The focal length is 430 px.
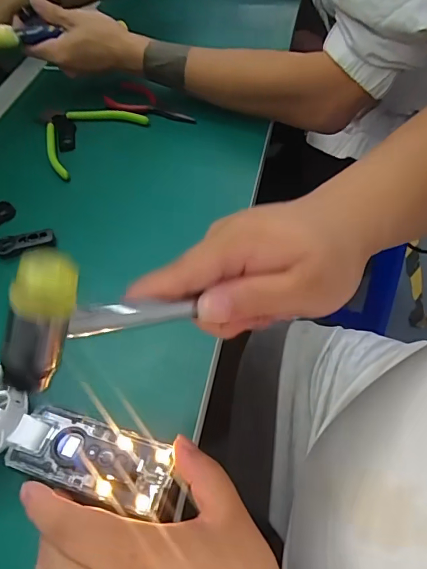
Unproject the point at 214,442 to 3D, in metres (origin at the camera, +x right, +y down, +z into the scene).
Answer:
(0.001, 0.215, 0.593)

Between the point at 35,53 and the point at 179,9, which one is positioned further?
the point at 179,9

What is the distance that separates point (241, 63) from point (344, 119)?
0.13 m

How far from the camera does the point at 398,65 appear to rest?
43.0 centimetres

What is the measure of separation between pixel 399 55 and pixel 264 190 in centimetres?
25.2

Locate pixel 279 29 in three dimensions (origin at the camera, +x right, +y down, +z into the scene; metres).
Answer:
(0.111, -0.426, 0.726)

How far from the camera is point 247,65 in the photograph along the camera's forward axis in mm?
458

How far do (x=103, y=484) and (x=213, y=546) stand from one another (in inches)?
3.18

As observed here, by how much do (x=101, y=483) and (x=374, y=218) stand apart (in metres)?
0.23

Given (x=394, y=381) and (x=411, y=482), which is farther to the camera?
(x=394, y=381)

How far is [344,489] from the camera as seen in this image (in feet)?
0.95

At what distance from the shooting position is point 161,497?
25.7 centimetres

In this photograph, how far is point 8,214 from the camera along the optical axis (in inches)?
17.66

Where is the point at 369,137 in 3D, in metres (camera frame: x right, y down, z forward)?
(0.225, -0.213, 0.629)

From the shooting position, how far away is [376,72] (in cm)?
43.3

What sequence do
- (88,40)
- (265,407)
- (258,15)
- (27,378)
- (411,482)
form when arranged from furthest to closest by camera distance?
1. (258,15)
2. (265,407)
3. (88,40)
4. (411,482)
5. (27,378)

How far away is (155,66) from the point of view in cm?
50.5

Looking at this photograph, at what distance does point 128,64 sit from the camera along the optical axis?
529 mm

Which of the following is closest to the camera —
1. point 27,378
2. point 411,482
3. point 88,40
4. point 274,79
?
point 27,378

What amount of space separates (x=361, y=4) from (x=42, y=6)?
1.204ft

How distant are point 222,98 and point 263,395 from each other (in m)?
0.39

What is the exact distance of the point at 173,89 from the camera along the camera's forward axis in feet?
1.73

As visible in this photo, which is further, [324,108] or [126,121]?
[126,121]
